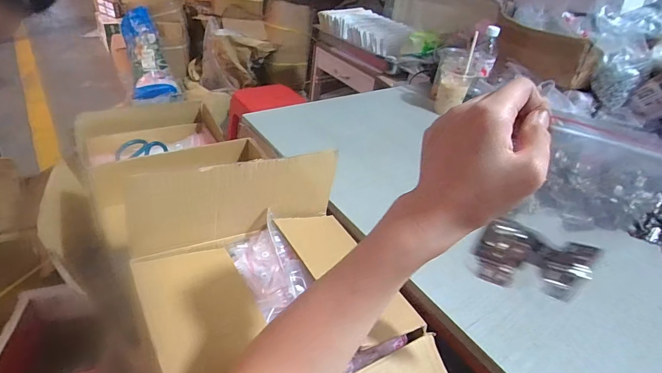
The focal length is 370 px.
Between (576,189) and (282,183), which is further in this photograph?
(576,189)

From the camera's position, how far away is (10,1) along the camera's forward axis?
33.08 inches

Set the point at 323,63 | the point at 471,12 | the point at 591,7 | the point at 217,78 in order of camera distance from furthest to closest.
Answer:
the point at 217,78, the point at 323,63, the point at 471,12, the point at 591,7

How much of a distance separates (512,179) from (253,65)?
2.306 meters

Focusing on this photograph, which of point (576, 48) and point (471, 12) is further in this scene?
point (471, 12)

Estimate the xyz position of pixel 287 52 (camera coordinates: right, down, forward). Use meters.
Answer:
(-0.284, -0.868, 2.388)

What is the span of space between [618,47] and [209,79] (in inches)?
78.86

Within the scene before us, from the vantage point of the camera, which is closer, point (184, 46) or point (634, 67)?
point (634, 67)

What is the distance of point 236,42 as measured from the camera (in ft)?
6.898

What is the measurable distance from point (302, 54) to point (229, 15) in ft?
1.631

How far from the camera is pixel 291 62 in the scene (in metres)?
2.422

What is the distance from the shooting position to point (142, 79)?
7.165 feet

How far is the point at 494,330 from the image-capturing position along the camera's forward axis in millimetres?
470

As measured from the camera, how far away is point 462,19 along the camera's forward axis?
4.529 ft

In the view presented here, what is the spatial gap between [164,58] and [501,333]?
2366 mm

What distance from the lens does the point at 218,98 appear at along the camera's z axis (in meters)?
2.249

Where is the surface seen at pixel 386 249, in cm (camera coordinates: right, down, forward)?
(4.0, 4.5, 26.5)

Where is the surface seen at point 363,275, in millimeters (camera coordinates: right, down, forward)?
(24, 67, 275)

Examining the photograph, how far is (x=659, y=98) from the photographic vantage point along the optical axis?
0.836 metres

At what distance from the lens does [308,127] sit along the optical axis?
35.32 inches

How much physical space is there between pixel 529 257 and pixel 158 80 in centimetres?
235.7

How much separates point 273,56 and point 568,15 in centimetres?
181.9

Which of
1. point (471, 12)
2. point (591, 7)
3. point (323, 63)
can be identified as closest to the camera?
point (591, 7)
